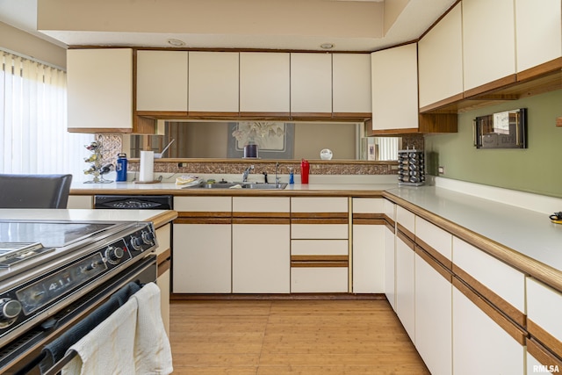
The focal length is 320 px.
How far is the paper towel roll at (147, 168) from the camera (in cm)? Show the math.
Endpoints: (146, 150), (146, 182)
True size: about 29.4 cm
Size in pixels = 182 - 150 = 32 px
Distance from the camera = focal length * true size / size in pixels = 320 * 29.4 / 32 = 294.0 cm
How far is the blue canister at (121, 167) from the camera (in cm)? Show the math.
Endpoints: (122, 152), (121, 181)
True size: about 27.4 cm
Size in pixels = sqrt((122 - 121)^2 + (181 - 152)^2) = 29 px
Distance from the camera = focal length * true size / size in pixels = 320 * 27.4 / 29 = 302.3 cm
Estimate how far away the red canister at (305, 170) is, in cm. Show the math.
Endpoints: (304, 159), (304, 184)
True size: about 24.1 cm
Size in pixels = 184 - 159 = 25 px
Distance from the camera = focal length * true size / size in pixels = 320 * 24.1 / 25 = 308.5 cm
